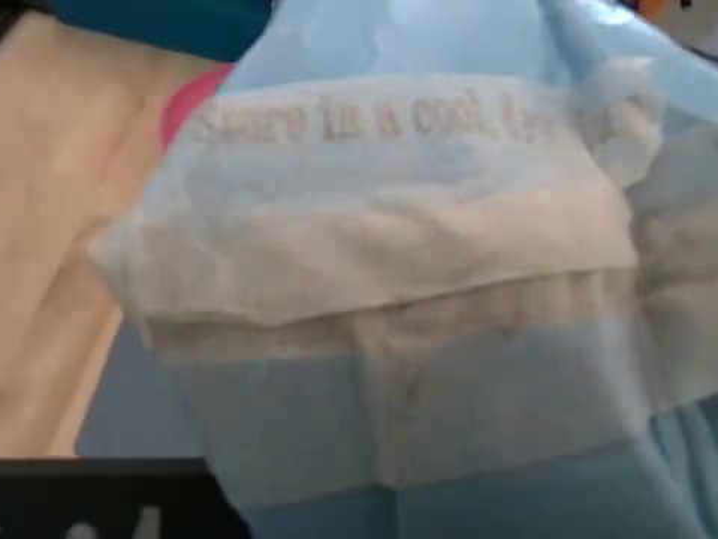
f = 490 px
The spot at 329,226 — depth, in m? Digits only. 0.055
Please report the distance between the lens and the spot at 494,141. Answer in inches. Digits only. 2.3
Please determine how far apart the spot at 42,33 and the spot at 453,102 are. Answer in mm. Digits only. 617
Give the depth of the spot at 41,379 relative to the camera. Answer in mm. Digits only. 357
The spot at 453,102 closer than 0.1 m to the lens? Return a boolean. true
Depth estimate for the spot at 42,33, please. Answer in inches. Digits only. 20.5
